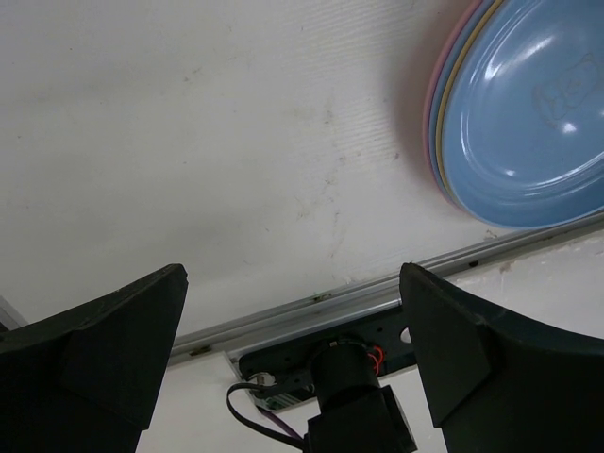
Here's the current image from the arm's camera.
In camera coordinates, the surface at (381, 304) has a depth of 37.3 centimeters.
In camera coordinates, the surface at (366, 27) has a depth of 23.1 centimeters.
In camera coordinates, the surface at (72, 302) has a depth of 30.2 centimeters.
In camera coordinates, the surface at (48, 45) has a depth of 20.6 centimeters.
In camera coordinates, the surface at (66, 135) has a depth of 23.3 centimeters.
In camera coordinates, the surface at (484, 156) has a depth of 26.4 centimeters.
